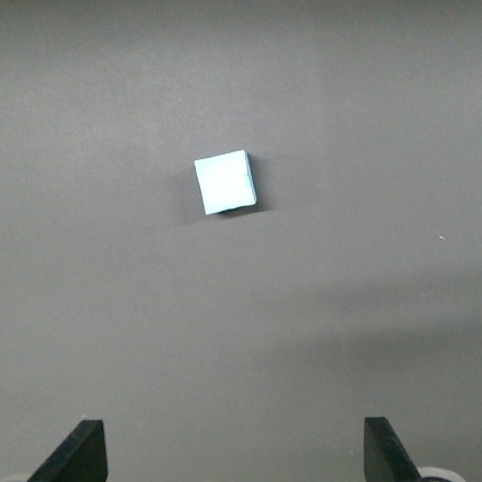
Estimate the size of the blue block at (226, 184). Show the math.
Real size ≈ 6.5 cm
Opposite edges: (220, 154), (231, 210)
Size in pixels = √((231 - 220)² + (210 - 154)²) = 57 px
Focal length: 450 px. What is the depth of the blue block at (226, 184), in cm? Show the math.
Distance from the camera = focal length · real size / size in pixels = 450 · 6.5 / 57 = 51.3 cm
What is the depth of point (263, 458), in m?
0.637
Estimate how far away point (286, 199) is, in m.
0.560
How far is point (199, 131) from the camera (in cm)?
54.5
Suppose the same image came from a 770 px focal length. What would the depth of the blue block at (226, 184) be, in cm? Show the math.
Distance from the camera = focal length · real size / size in pixels = 770 · 6.5 / 57 = 87.8 cm
